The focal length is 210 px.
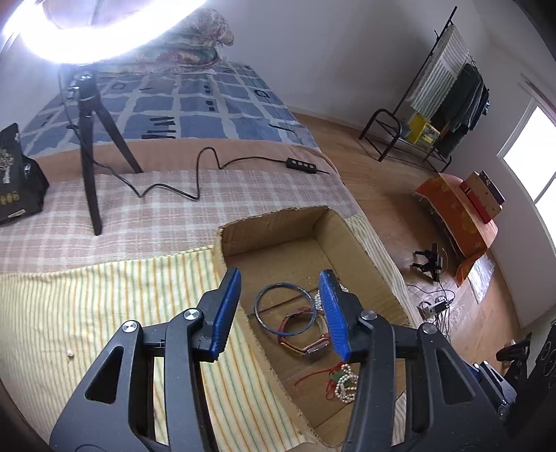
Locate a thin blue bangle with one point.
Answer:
(286,308)

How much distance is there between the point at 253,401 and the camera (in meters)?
0.161

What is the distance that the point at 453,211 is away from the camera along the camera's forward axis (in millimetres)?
1113

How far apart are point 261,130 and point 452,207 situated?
1.380 m

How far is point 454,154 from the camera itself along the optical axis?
202.3 centimetres

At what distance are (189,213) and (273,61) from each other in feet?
4.600

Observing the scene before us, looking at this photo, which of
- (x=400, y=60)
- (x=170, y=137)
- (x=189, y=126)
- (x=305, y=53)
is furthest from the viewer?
(x=400, y=60)

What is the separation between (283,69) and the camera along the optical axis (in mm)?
1255

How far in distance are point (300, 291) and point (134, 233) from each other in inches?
9.04

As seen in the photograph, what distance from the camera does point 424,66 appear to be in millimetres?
1040

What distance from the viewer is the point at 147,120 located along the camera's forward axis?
0.418 metres

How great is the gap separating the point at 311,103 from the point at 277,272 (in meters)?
1.667

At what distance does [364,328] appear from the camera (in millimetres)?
69

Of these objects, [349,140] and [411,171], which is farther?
[411,171]

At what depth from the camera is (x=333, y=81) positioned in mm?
1425

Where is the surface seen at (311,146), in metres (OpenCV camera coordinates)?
(0.093, -0.208, 0.579)

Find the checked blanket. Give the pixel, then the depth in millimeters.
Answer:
(139,216), 251 millimeters

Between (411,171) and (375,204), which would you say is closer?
(375,204)

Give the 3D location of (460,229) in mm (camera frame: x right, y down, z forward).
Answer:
(1242, 72, 1066)
